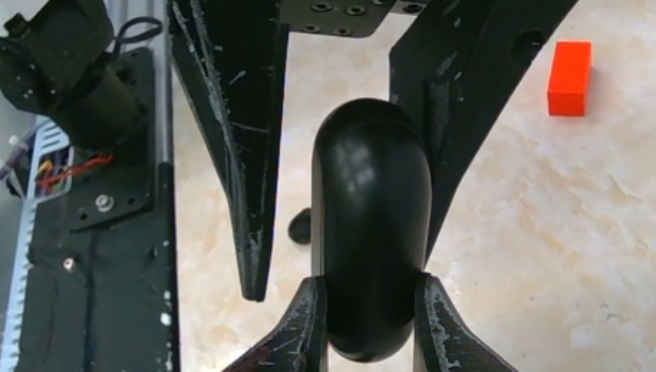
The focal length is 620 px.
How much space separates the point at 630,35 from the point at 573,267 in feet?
0.671

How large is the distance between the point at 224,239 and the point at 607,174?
0.891 ft

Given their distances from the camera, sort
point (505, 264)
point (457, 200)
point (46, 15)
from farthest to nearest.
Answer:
point (46, 15)
point (457, 200)
point (505, 264)

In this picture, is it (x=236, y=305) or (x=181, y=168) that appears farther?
(x=181, y=168)

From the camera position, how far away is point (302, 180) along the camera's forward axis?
47.2 centimetres

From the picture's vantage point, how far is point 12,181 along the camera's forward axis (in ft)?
1.858

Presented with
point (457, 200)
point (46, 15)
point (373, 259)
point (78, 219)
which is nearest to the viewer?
point (373, 259)

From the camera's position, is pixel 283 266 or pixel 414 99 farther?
pixel 283 266

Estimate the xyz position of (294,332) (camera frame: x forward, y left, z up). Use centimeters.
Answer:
(10.5, 0.5, -2.5)

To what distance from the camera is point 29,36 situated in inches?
17.14

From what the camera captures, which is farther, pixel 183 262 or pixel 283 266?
pixel 183 262

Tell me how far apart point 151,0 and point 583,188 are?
494 millimetres

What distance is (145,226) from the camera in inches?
19.35

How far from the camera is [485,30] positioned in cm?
13.0

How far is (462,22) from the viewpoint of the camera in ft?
0.455

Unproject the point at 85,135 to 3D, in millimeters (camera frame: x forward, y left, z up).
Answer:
(528, 195, 40)

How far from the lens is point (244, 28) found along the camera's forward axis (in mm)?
125

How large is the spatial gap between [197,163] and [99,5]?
135mm

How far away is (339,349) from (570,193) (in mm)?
335

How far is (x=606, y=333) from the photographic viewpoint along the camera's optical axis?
0.334m

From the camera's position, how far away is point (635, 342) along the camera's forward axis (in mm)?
326

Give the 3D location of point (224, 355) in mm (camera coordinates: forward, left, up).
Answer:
(406, 65, -109)

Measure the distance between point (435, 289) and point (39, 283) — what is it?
0.428 metres
